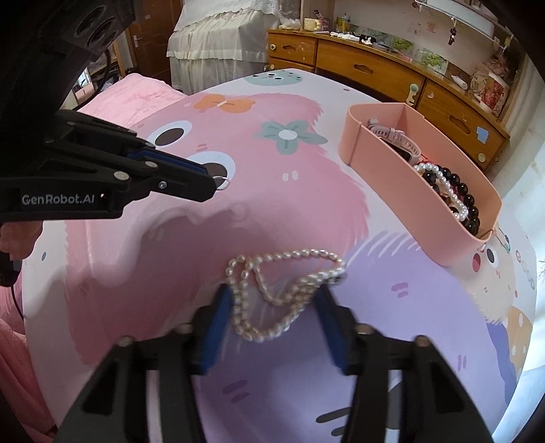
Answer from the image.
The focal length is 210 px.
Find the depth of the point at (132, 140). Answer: 10.3 cm
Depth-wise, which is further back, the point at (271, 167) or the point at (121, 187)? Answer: The point at (271, 167)
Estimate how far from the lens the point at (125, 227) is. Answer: 15.4 cm
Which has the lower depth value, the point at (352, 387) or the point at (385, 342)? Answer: The point at (385, 342)
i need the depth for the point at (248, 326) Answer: 11.6 cm
